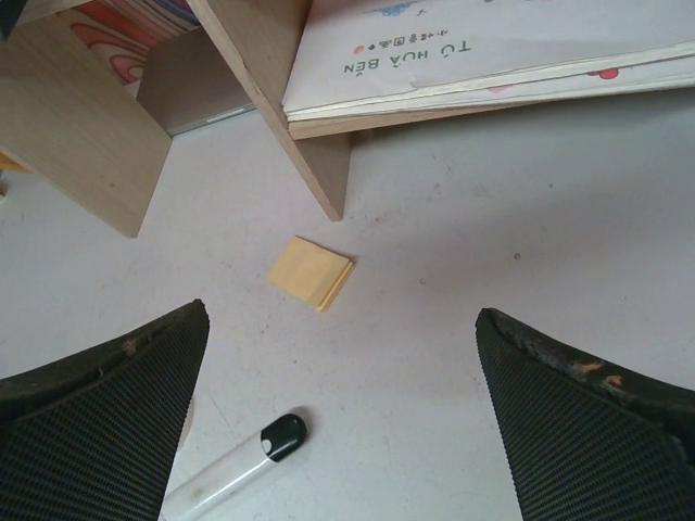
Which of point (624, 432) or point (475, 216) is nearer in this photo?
point (624, 432)

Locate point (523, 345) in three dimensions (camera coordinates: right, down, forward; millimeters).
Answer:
(46, 21, 111)

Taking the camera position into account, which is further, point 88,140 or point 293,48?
point 88,140

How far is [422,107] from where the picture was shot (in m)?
0.272

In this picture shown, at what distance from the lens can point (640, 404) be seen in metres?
0.069

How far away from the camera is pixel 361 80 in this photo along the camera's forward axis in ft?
0.936

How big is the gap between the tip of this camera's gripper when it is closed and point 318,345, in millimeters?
219

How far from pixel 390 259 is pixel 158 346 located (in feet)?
0.921

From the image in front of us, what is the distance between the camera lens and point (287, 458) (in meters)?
0.327

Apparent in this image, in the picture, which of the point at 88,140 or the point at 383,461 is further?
the point at 88,140

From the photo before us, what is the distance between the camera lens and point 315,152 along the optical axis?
35.6cm

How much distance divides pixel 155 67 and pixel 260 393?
52.3cm

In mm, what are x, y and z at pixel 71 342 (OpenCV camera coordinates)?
(-292, 82, 453)

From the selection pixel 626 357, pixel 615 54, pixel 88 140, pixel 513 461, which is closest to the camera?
pixel 513 461

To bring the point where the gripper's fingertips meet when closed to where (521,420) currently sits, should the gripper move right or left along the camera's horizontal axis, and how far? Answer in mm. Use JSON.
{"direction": "right", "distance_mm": 48}

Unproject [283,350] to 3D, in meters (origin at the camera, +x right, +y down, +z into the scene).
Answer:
(-0.054, 0.073, 0.370)

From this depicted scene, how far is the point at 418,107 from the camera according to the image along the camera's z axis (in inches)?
10.72

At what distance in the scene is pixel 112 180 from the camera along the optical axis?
46.5cm

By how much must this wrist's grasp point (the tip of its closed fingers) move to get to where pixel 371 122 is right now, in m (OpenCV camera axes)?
(0.019, -0.114, 0.141)

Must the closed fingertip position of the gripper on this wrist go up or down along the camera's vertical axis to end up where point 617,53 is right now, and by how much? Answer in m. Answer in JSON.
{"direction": "up", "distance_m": 0.130}

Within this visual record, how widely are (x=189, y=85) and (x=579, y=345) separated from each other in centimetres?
55.5

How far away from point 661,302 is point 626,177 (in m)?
0.107

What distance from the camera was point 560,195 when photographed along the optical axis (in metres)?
0.352

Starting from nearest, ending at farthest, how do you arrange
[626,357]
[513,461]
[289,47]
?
1. [513,461]
2. [626,357]
3. [289,47]

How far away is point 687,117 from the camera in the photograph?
0.347 meters

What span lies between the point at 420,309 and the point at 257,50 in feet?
0.727

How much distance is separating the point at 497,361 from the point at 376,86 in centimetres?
21.0
